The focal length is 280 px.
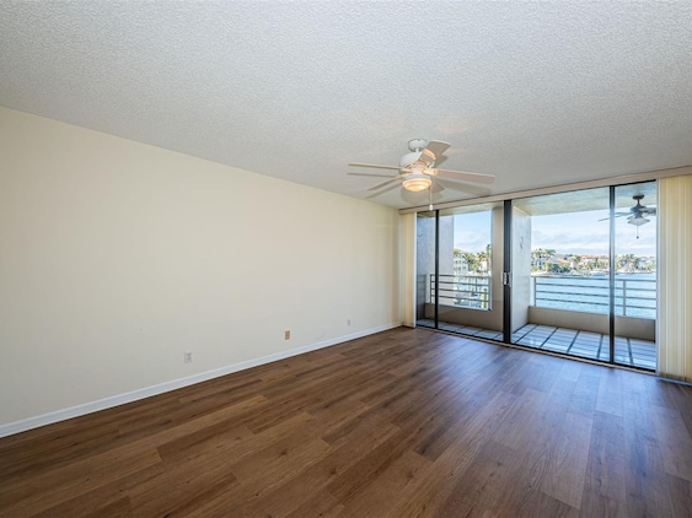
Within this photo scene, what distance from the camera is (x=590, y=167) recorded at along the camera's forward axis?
10.8 feet

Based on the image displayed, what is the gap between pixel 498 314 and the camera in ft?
17.6

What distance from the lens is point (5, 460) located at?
1932mm

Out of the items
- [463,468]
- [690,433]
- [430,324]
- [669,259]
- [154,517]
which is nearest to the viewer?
[154,517]

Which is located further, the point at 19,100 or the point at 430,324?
the point at 430,324

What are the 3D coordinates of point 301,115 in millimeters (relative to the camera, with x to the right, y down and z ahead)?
(-357, -1155, 2252)

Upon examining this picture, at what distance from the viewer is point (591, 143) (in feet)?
8.63

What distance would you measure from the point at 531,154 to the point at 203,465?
13.0 feet

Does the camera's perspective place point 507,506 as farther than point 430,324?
No

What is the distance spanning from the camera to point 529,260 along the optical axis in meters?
5.42

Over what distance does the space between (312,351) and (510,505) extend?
3.06 m

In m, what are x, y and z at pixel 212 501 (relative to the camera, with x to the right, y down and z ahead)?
(-0.78, 1.41, 1.62)

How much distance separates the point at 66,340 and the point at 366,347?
11.4 feet

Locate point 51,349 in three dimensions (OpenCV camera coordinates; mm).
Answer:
(-2494, 762, 2369)

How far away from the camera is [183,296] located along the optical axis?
3094 millimetres

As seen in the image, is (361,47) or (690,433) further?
(690,433)

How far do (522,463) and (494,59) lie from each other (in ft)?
8.52

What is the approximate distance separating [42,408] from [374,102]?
11.9ft

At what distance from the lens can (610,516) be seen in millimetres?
1519

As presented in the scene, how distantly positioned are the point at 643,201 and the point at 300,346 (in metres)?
5.15

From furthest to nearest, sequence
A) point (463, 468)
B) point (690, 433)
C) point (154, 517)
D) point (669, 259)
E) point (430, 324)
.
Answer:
point (430, 324)
point (669, 259)
point (690, 433)
point (463, 468)
point (154, 517)

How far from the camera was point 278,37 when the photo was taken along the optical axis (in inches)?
57.9

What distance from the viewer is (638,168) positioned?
3.30 metres
